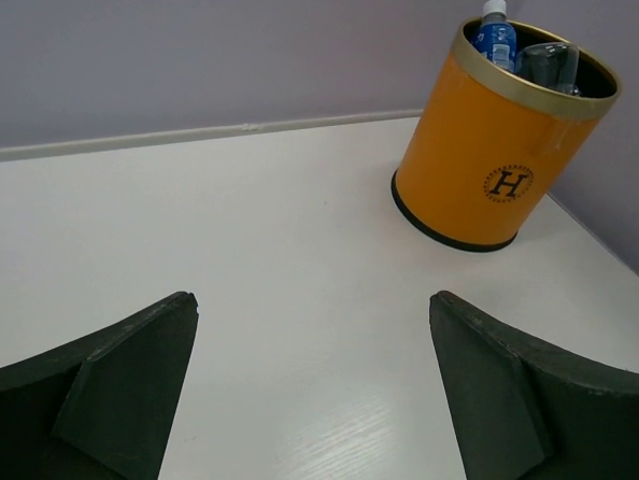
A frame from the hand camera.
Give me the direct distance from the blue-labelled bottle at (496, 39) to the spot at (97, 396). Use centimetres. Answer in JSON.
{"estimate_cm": 61.0}
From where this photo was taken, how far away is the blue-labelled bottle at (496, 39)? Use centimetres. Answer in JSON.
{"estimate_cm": 54.5}
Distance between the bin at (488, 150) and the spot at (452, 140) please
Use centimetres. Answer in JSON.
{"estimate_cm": 5.2}
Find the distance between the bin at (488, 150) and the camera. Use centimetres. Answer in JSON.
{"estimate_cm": 53.4}
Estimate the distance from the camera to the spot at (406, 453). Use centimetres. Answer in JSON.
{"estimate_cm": 42.3}
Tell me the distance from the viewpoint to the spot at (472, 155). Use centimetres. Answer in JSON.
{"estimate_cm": 55.0}
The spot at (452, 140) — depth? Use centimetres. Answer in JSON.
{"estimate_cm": 56.3}
